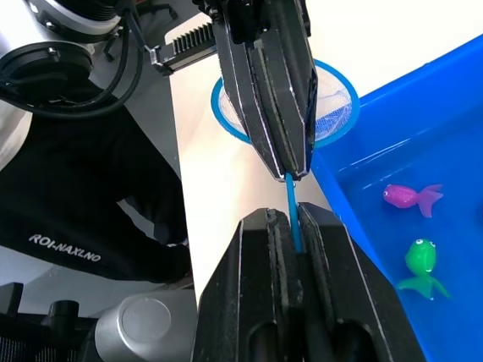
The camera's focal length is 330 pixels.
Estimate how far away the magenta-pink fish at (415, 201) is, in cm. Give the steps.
Physical size ~ 3.6 cm
Opposite edges: (386, 201), (436, 201)
Size in the image = 436 - 386 = 50 px
Depth = focal length * physical size / size in the image = 330 * 3.6 / 50 = 23.8 cm
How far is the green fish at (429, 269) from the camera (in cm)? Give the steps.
Physical size ~ 2.9 cm
Opposite edges: (422, 294), (435, 250)
Size in the image = sqrt((435 - 422)**2 + (294 - 250)**2) = 46 px
Depth = focal length * physical size / size in the image = 330 * 2.9 / 46 = 20.8 cm
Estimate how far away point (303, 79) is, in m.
0.11
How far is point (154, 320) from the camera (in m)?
0.36
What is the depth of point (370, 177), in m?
0.27
